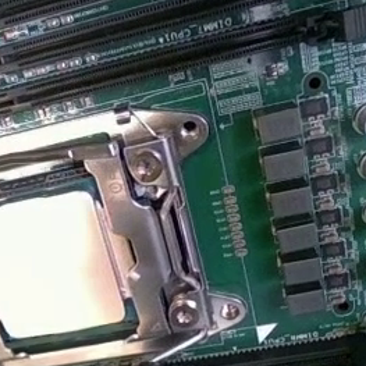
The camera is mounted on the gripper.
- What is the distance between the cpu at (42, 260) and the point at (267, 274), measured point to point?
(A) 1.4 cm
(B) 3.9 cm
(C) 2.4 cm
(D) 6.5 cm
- (D) 6.5 cm
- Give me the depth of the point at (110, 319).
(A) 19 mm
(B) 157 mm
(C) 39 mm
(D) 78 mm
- (B) 157 mm
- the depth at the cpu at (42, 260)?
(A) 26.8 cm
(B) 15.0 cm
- (B) 15.0 cm
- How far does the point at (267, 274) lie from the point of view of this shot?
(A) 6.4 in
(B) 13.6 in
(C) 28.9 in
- (A) 6.4 in
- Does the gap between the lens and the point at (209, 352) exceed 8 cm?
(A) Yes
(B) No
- (A) Yes
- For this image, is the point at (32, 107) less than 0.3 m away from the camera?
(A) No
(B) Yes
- (B) Yes
